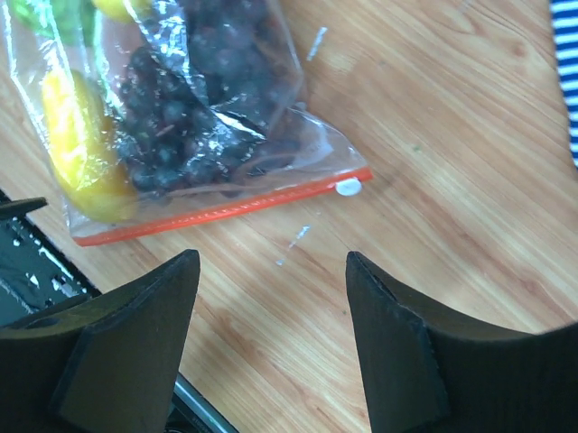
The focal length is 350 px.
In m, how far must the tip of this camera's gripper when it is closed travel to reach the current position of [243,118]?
0.115

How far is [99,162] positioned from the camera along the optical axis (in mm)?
249

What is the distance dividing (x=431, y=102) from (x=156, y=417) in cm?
24.5

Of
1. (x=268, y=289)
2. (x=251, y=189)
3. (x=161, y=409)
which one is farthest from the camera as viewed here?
(x=268, y=289)

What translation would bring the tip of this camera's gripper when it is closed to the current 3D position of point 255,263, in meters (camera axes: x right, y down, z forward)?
(-0.020, 0.022, 0.144)

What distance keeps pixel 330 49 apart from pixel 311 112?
48mm

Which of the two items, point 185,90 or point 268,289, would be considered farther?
point 268,289

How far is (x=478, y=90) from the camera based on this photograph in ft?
0.782

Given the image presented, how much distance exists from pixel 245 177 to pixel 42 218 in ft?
0.780

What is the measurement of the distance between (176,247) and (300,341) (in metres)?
0.134

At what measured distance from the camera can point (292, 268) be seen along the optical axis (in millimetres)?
285

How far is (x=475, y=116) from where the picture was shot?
9.46 inches

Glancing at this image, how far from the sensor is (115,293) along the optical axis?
9.6 centimetres

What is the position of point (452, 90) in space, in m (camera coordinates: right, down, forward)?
(0.116, -0.086, 0.242)

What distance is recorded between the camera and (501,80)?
0.234 m

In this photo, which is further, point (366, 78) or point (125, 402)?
point (366, 78)

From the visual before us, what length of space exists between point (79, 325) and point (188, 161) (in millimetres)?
175

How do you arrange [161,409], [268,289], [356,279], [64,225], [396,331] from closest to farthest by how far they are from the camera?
[396,331] < [161,409] < [356,279] < [268,289] < [64,225]

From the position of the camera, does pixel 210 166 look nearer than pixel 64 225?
Yes

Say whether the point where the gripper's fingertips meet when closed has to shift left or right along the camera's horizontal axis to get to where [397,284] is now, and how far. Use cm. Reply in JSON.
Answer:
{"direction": "right", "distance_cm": 4.0}

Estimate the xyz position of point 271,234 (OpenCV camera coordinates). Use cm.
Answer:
(-1.2, 1.6, 28.7)

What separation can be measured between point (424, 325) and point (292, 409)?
268mm

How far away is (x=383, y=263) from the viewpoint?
26.6cm

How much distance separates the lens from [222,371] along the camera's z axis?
31.1 cm

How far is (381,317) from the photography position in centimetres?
9.6

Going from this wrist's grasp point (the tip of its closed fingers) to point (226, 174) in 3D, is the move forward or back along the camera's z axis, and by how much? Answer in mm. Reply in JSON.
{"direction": "forward", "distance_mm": 92}

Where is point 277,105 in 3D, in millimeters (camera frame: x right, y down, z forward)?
(-6, -73, 235)
